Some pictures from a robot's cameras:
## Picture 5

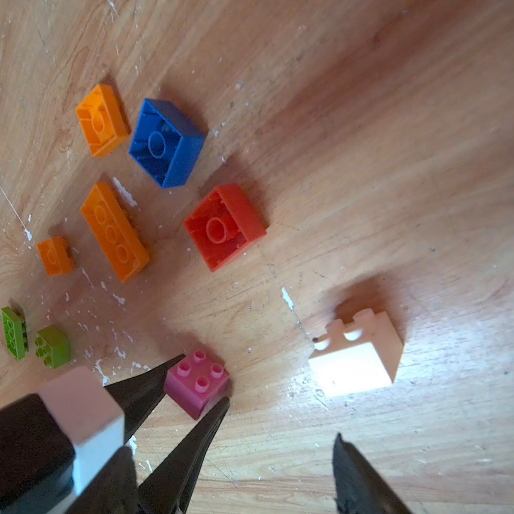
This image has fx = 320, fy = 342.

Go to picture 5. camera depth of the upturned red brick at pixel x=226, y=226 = 0.166 m
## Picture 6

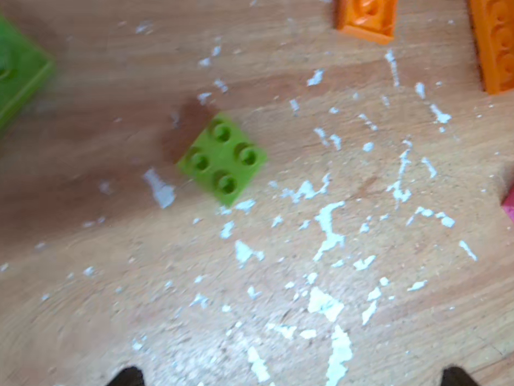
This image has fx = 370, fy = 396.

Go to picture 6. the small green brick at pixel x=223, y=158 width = 0.032 m
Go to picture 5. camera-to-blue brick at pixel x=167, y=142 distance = 0.173 m
